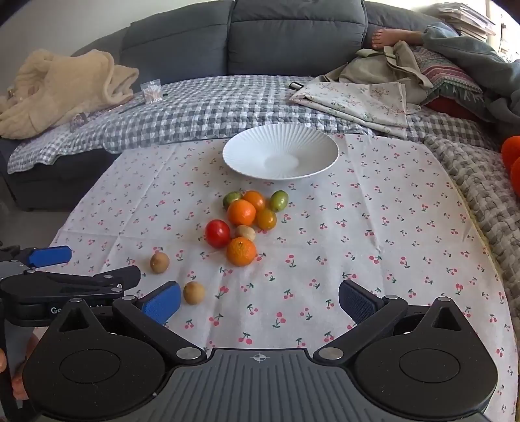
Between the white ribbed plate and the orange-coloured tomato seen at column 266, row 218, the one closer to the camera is the orange-coloured tomato.
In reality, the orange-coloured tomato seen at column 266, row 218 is 0.030 m wide.
